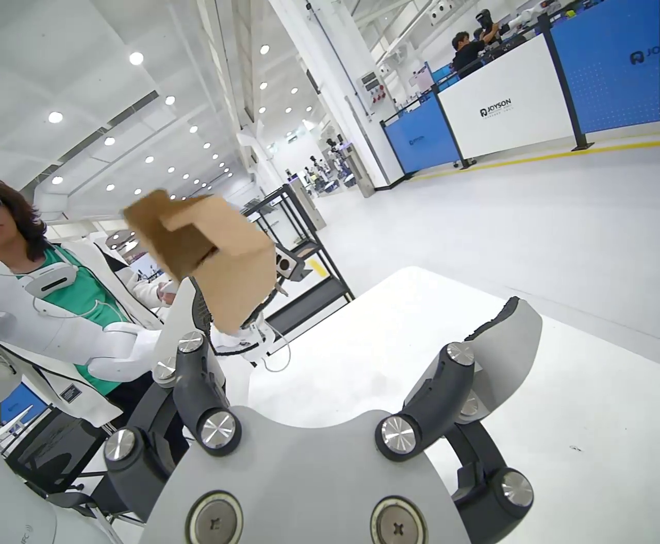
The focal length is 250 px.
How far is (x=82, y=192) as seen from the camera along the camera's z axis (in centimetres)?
419.1

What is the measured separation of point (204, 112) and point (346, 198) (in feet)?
10.411

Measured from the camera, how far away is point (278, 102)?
17.443 feet

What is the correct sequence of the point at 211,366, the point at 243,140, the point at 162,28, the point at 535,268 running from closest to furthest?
1. the point at 211,366
2. the point at 535,268
3. the point at 162,28
4. the point at 243,140

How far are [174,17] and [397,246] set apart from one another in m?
4.130

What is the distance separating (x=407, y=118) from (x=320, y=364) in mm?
3784

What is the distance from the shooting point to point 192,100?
4.351 m

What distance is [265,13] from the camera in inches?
135.54

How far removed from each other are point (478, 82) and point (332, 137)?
3.330 metres

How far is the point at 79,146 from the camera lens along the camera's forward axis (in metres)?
3.547

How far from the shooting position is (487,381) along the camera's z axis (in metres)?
0.072

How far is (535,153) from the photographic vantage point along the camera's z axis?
234.7cm

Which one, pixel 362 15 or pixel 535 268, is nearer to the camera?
pixel 535 268

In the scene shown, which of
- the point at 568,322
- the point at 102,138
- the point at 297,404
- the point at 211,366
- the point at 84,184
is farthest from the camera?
the point at 84,184

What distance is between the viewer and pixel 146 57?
10.759 feet

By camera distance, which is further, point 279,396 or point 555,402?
point 279,396

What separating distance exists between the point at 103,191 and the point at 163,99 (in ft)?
6.742

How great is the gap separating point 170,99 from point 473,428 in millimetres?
5484

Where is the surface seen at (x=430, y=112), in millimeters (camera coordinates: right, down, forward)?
(1379, -1864, 3017)

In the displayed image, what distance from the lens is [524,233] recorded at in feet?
5.041

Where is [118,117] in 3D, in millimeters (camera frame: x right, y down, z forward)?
(-3064, -2206, 3656)

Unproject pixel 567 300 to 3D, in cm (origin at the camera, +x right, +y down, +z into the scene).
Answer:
(109.0, 16.9, 101.7)

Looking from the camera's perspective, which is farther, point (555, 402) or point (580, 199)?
point (580, 199)
